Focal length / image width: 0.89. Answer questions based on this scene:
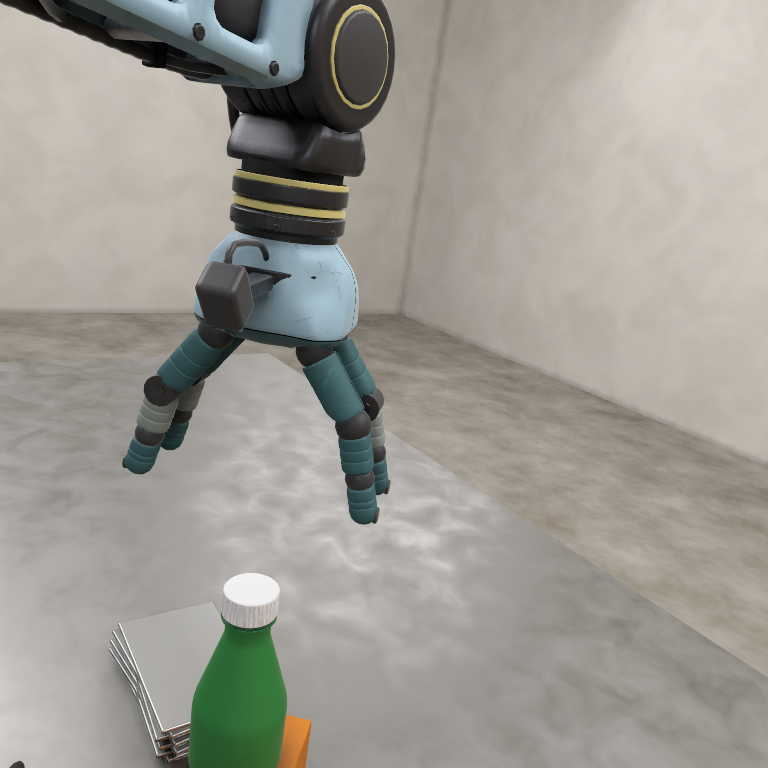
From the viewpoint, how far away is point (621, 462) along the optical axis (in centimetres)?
352.1

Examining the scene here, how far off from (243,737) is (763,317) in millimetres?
4026

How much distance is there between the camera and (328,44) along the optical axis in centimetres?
30.0

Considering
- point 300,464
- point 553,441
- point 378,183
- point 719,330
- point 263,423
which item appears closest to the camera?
point 300,464

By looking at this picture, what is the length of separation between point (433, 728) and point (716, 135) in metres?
4.16

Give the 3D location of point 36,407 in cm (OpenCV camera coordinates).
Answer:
(-57.9, 3.9, 114.4)

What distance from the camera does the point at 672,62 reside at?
13.449 feet

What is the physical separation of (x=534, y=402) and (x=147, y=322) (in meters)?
2.70

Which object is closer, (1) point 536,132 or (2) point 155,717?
(2) point 155,717

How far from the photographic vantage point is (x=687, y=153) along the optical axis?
4.06 m

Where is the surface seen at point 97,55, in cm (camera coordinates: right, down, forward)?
(-181.4, -208.0, 434.7)

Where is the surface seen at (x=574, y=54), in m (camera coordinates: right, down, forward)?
(1.294, -2.238, 4.663)

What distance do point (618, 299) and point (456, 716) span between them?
4.23 meters

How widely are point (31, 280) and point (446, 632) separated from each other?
4.61 metres

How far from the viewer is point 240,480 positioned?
3.276ft

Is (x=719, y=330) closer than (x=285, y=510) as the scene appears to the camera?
No

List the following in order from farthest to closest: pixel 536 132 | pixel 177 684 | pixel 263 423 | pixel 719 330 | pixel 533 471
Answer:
pixel 536 132 → pixel 719 330 → pixel 533 471 → pixel 263 423 → pixel 177 684

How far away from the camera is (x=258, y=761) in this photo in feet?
1.39

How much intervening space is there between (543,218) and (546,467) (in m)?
2.33

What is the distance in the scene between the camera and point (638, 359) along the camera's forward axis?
440.0cm

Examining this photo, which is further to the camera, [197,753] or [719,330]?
[719,330]

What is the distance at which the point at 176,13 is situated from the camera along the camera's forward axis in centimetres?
24.1

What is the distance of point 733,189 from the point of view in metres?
3.85
